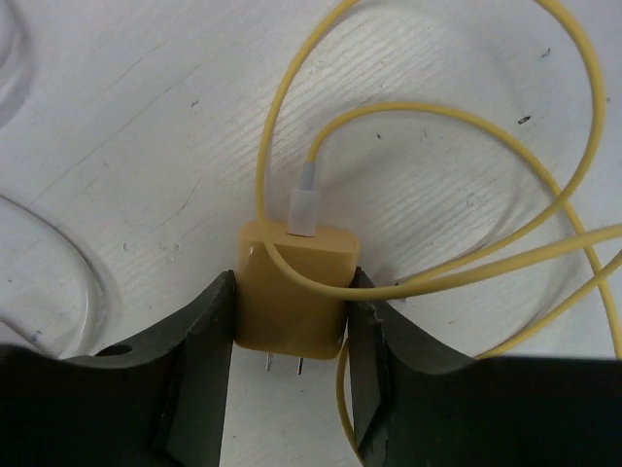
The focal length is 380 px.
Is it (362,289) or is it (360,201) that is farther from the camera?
(360,201)

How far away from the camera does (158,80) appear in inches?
5.47

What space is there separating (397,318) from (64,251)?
14.1cm

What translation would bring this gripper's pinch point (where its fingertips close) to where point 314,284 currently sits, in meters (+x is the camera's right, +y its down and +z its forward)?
(0.007, -0.001, -0.021)

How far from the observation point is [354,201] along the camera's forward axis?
146 millimetres

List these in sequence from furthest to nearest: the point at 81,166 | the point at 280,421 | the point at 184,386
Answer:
the point at 280,421 > the point at 81,166 > the point at 184,386

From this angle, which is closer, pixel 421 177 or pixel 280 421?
pixel 421 177

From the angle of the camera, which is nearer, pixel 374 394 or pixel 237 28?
pixel 374 394

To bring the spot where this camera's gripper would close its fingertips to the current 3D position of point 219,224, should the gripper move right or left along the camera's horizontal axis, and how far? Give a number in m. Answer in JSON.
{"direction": "left", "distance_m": 0.030}

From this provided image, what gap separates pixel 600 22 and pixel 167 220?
169mm

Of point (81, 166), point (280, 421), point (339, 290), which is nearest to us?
point (339, 290)

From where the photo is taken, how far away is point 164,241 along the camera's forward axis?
0.156m

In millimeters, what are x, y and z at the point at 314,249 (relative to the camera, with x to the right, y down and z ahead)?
(1, 3, 127)

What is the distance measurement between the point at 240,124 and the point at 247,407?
12.5 cm

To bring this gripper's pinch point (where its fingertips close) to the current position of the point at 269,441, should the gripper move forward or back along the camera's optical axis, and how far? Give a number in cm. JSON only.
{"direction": "forward", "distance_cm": 3.0}

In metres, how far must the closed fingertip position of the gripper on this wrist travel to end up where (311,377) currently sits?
0.049

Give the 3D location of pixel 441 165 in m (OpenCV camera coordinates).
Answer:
(0.048, -0.027, 0.141)

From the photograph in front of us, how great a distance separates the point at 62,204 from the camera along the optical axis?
154 mm

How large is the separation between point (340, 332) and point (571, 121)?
11.1 cm

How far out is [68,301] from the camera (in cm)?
16.6

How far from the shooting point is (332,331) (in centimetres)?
13.4

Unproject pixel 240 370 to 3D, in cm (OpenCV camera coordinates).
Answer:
(-3.2, 5.8, 17.0)

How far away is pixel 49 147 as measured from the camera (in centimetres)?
14.8

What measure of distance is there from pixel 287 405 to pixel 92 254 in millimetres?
108

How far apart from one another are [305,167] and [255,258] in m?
0.040

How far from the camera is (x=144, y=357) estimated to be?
0.069 m

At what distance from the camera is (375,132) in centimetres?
13.9
